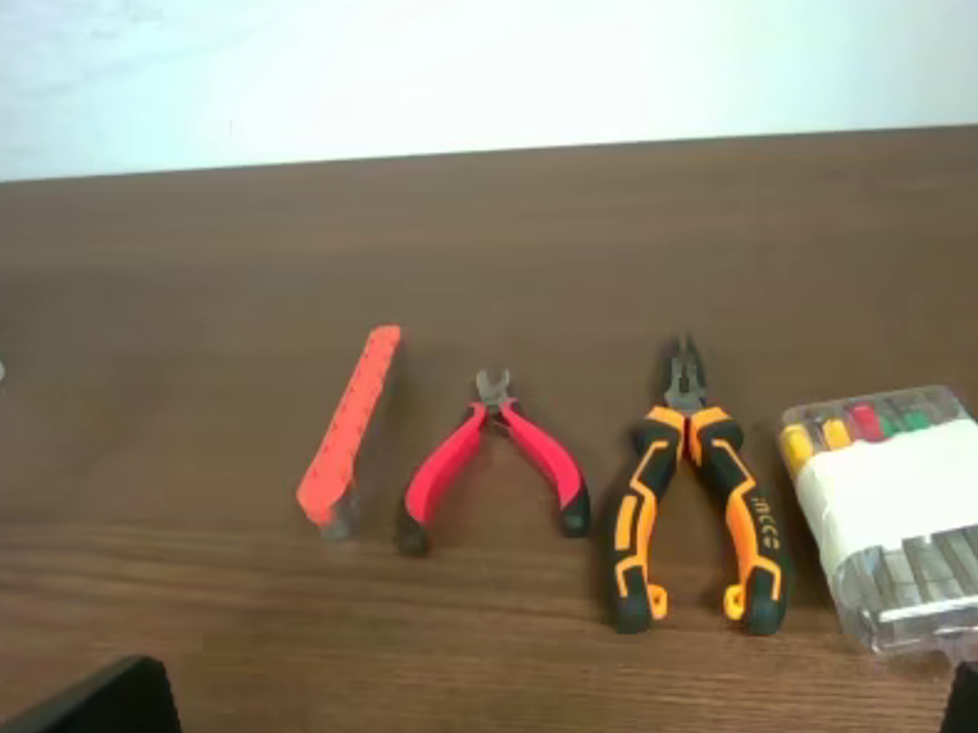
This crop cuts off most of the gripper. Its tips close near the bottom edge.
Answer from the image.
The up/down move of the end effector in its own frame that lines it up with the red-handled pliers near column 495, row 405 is 8.0 centimeters down.
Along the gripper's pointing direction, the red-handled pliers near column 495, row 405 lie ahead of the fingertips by 25.7 centimeters.
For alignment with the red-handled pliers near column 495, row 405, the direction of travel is left.
